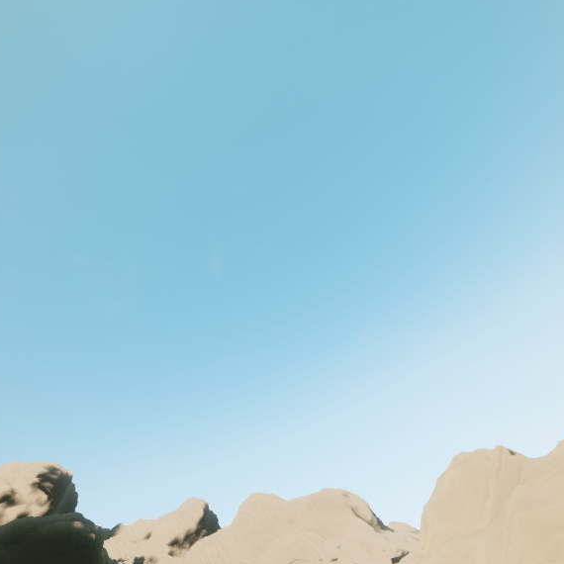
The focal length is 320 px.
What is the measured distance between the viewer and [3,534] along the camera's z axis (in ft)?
107

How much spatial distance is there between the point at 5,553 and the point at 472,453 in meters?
42.9

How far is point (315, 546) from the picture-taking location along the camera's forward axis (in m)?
64.2

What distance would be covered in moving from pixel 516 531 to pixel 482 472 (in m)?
6.50

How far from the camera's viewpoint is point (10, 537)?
32117 mm

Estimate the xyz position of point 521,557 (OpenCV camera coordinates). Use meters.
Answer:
(10.25, 11.86, 14.06)

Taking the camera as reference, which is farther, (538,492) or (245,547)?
(245,547)

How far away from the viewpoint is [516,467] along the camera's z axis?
18.4 meters

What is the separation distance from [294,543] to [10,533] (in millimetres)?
53652

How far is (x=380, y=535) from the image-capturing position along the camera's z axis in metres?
62.8

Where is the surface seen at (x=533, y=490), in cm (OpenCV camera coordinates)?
(1168, 972, 1526)

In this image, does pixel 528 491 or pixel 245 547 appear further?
pixel 245 547

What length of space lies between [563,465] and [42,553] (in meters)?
43.3

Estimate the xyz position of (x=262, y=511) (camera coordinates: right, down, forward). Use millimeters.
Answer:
(-5183, 57504, 79450)

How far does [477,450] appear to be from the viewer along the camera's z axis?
22.2 m

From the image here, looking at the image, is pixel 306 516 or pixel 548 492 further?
pixel 306 516

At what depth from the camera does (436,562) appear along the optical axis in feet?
63.5

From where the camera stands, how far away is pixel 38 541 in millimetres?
31227

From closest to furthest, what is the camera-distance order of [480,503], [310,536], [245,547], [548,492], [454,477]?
[548,492] → [480,503] → [454,477] → [310,536] → [245,547]

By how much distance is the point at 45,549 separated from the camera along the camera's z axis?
30.3 m

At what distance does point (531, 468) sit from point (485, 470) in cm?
399

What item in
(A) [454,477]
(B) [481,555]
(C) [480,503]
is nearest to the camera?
(B) [481,555]

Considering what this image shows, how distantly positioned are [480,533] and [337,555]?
194 feet
